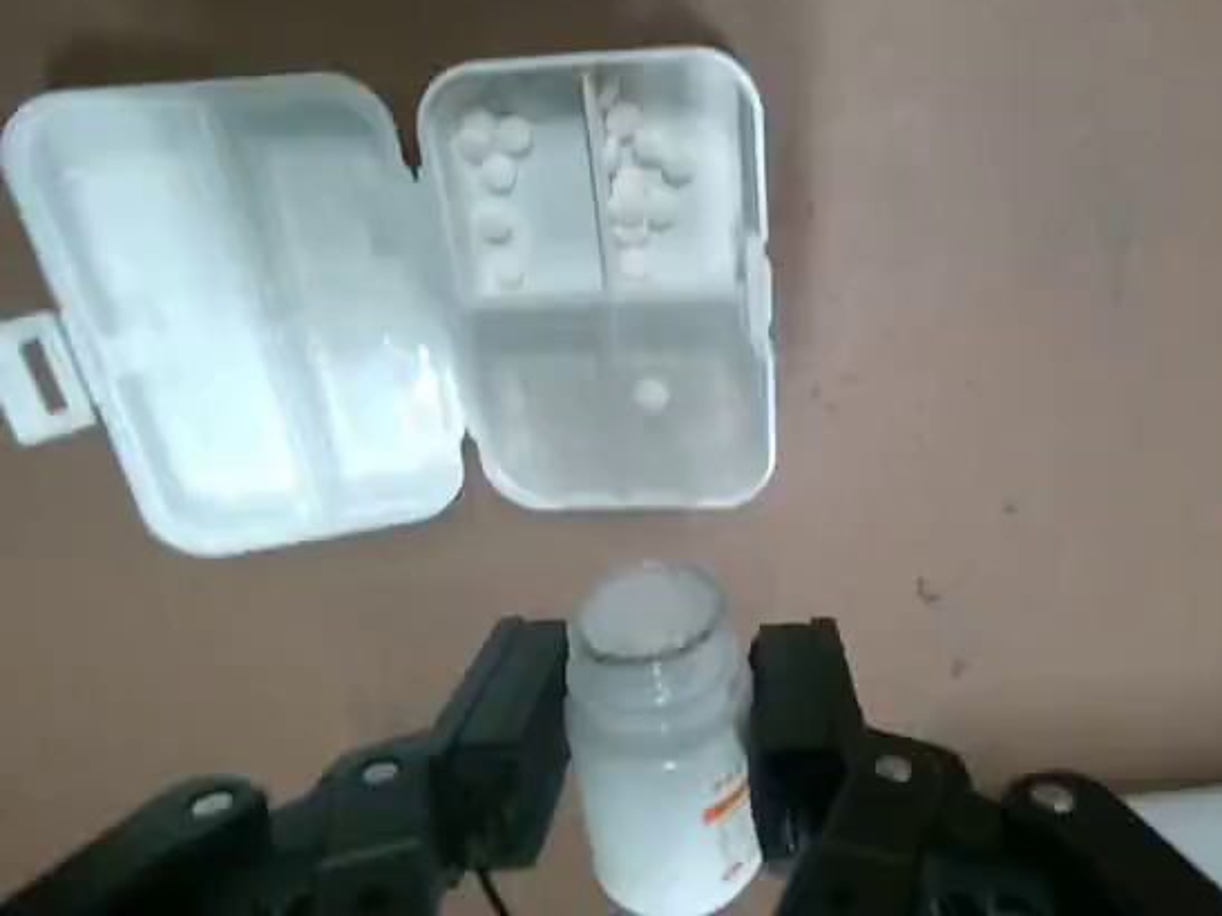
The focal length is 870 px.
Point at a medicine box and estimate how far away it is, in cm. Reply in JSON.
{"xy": [557, 461], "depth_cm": 21.8}
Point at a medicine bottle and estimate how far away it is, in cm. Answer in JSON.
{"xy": [651, 785], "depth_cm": 12.1}
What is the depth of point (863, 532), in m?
0.259
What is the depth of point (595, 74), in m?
0.180
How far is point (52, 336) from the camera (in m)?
0.179
